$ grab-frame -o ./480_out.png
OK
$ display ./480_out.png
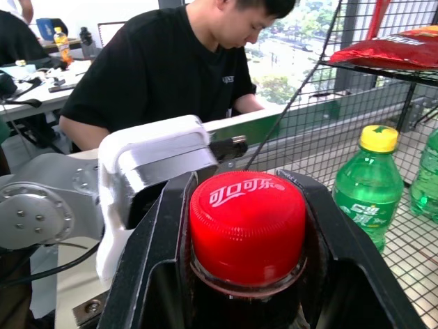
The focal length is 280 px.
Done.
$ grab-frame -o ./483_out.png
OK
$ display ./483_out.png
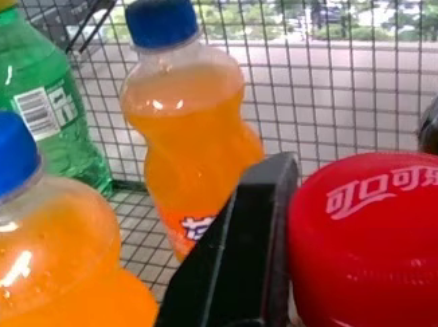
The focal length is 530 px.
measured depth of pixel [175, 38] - 23.7 centimetres
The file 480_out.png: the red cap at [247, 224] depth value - 6.3 centimetres
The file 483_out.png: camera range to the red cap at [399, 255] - 6.3 centimetres
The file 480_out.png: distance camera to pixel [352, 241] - 6.1 centimetres
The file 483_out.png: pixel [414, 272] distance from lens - 6.1 centimetres
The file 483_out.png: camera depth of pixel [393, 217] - 6.9 centimetres
